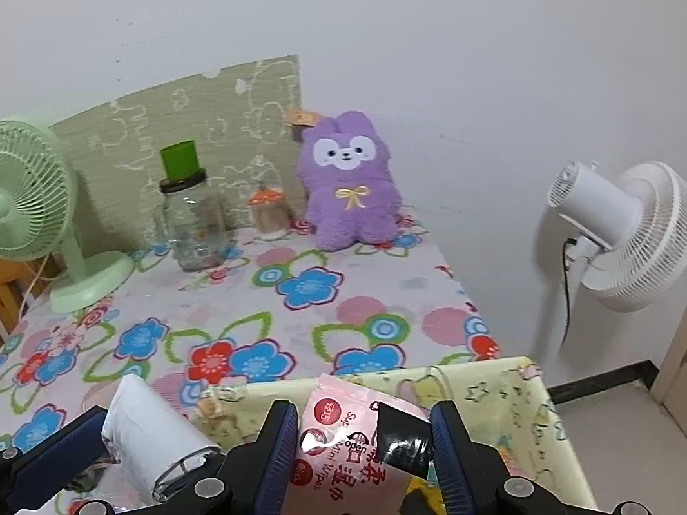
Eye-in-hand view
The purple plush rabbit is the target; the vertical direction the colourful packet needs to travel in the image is up.
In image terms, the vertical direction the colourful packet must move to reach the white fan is up.
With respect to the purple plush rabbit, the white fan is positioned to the right in the frame.
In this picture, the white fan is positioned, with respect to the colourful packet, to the right.
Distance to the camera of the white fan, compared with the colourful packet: farther.
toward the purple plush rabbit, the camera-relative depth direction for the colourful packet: farther
